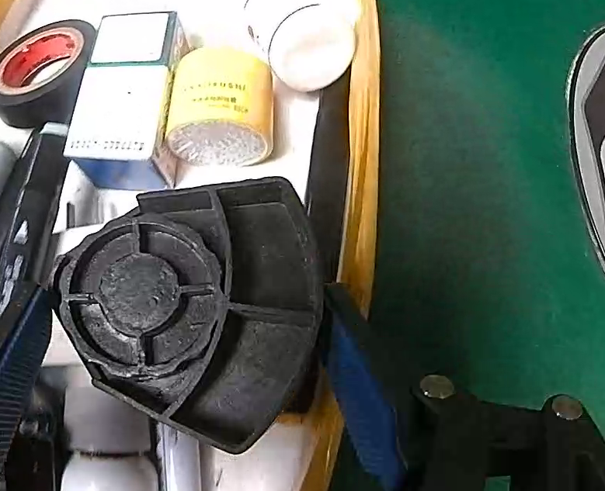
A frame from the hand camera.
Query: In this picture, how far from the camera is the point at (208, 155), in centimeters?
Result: 18.0 centimeters
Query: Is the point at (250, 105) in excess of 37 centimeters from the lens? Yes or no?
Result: No
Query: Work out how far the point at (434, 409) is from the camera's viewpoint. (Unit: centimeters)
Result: 8.1 centimeters
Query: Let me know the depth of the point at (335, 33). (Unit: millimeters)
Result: 167 millimeters
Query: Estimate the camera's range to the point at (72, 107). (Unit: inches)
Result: 6.7 inches
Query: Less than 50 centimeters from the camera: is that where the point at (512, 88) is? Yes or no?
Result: Yes
